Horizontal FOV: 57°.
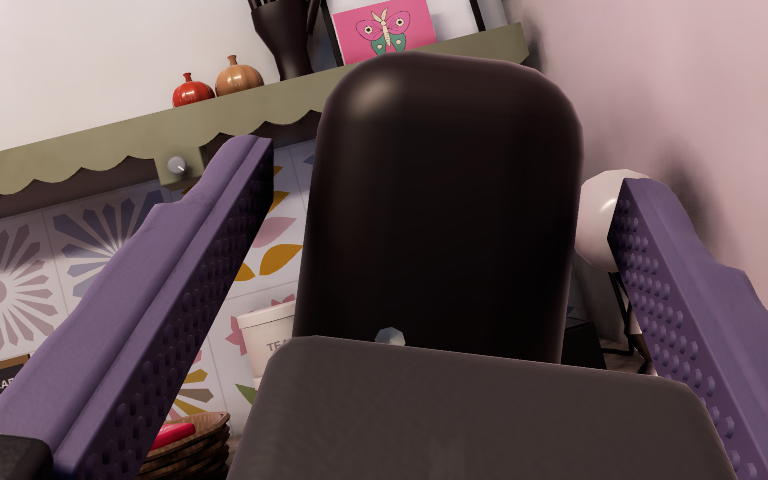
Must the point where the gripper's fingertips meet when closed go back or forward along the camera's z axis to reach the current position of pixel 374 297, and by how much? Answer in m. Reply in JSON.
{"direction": "back", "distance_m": 0.029}

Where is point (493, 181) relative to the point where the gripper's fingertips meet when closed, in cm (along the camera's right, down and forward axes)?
(0.7, 0.1, -3.0)

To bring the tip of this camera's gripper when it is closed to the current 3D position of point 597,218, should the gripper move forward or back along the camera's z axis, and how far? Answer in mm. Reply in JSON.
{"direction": "forward", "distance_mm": 471}

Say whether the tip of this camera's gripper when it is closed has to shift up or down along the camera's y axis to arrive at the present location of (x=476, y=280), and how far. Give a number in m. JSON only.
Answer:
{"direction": "down", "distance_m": 0.020}

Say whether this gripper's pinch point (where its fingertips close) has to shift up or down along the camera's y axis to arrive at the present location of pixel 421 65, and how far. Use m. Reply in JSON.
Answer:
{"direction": "up", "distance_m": 0.024}

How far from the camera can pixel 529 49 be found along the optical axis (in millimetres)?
990

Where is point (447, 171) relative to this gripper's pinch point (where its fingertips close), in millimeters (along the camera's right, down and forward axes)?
(-2, -1, -29)

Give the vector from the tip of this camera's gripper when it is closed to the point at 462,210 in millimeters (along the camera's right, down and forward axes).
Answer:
(1, 6, -29)

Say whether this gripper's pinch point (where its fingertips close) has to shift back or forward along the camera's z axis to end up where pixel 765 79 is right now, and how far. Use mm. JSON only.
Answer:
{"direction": "forward", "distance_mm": 345}

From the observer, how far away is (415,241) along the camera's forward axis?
5.45 inches

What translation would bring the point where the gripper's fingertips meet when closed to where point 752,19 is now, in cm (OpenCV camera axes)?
(25.3, -14.8, 34.2)

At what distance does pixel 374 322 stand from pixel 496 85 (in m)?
0.05

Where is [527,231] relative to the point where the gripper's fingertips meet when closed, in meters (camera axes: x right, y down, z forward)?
(0.014, 0.010, -0.029)

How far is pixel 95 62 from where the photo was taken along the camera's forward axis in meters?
1.02

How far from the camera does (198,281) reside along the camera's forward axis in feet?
0.39

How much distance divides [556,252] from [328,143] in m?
0.05

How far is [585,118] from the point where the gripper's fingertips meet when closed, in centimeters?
74.1

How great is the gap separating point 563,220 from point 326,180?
4.9cm

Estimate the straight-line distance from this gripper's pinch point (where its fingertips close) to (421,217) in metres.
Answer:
0.03

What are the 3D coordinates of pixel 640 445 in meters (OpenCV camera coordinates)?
(0.016, 0.013, 0.044)
